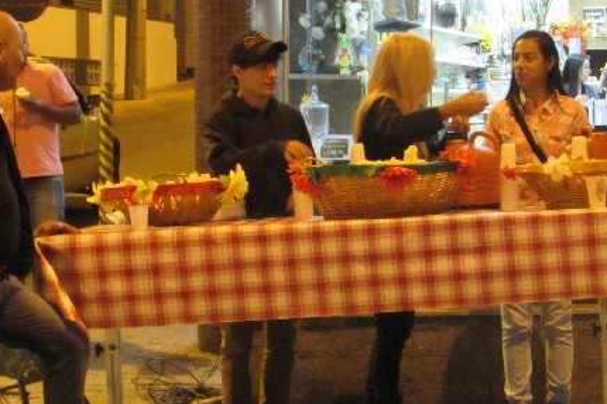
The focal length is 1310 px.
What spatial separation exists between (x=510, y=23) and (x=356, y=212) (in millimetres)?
5208

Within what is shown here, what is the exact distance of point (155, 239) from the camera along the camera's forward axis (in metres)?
4.71

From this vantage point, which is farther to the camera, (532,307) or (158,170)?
(158,170)

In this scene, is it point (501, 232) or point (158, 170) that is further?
point (158, 170)

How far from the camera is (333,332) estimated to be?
20.0 ft

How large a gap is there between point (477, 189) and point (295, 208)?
723 millimetres

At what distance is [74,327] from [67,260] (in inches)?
10.5

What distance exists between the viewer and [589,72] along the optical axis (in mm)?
9823

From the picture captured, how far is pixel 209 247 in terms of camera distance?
4.69 metres

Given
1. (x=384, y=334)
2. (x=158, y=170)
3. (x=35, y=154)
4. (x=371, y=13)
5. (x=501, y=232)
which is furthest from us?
(x=158, y=170)

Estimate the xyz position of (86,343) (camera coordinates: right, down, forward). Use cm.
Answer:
(-76, 50, 462)

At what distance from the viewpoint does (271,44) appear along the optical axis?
216 inches

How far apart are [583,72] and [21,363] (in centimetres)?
597

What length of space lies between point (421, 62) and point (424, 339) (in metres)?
1.34

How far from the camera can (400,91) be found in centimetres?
556

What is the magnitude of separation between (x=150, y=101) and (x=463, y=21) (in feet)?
56.1

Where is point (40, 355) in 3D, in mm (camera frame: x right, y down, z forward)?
(-909, 529, 4536)

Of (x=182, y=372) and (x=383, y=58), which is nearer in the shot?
(x=383, y=58)

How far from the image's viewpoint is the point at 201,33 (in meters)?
7.45

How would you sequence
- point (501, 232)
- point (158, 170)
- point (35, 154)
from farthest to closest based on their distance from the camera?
point (158, 170), point (35, 154), point (501, 232)

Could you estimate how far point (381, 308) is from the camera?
15.4 feet

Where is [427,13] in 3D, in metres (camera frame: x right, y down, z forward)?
(0.89, -1.35, 9.35)

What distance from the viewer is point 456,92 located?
30.9 feet
